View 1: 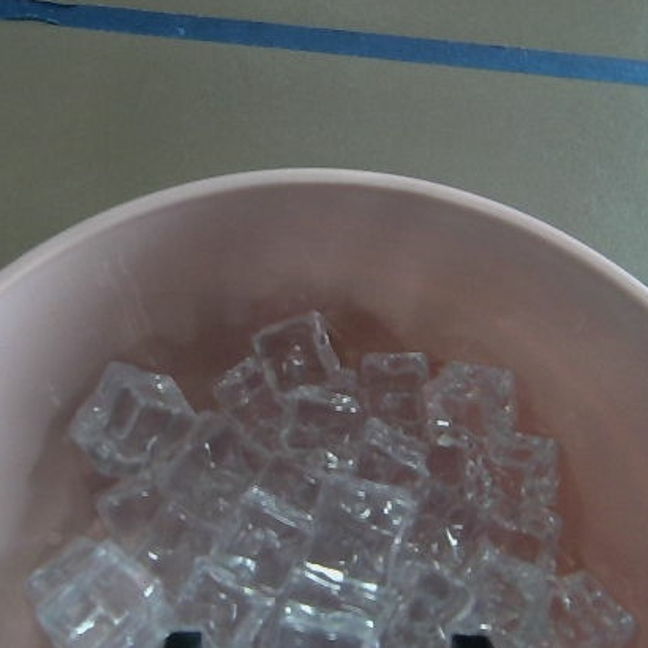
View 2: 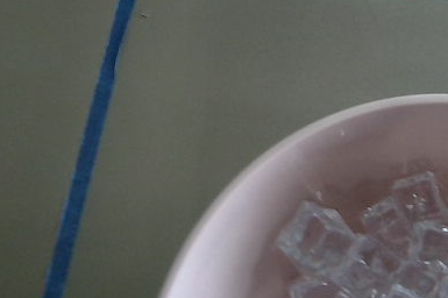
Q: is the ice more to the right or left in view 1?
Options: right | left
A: left
